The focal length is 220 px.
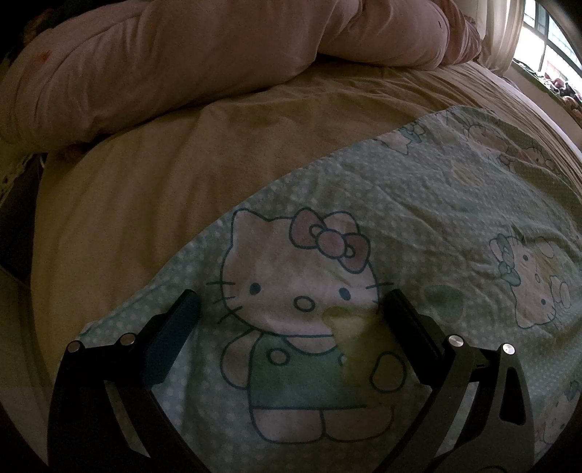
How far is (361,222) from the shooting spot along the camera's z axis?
11.9 cm

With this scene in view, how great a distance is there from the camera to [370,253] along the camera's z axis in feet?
0.364

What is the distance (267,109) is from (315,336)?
0.628ft

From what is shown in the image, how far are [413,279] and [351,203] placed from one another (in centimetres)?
5.6

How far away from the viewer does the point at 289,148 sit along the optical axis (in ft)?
0.502

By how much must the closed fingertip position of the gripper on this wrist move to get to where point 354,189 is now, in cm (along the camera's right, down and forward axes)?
(3.9, -6.1, 0.0)

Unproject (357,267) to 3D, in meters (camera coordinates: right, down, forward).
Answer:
(0.033, 0.018, 0.108)

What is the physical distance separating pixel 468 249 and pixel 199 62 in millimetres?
265

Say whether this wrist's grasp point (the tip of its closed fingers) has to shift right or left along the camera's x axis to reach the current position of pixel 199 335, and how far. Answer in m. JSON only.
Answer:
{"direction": "left", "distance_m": 0.044}

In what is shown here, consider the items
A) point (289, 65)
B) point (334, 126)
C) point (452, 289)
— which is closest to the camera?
point (452, 289)

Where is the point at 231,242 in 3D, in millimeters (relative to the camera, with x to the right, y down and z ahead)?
(-31, 5, 116)

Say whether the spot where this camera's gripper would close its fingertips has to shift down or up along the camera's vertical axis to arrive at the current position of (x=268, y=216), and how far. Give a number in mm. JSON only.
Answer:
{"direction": "up", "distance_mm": 43}

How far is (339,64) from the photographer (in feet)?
0.894

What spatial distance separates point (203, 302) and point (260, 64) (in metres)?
0.231

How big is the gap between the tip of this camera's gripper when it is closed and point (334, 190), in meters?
0.065

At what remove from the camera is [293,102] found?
0.196 meters

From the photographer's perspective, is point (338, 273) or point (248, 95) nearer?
point (338, 273)

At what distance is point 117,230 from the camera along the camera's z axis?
0.122 meters

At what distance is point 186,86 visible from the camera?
0.177m

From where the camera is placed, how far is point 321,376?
81mm

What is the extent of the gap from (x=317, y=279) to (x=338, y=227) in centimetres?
3.2

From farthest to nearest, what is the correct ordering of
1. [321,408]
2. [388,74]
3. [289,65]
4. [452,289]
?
[388,74] > [289,65] > [452,289] > [321,408]

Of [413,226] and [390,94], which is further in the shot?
[390,94]

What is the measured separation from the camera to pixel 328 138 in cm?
15.8

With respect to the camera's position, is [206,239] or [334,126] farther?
[334,126]

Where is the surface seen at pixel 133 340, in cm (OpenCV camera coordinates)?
(-5.9, 4.1, 6.1)
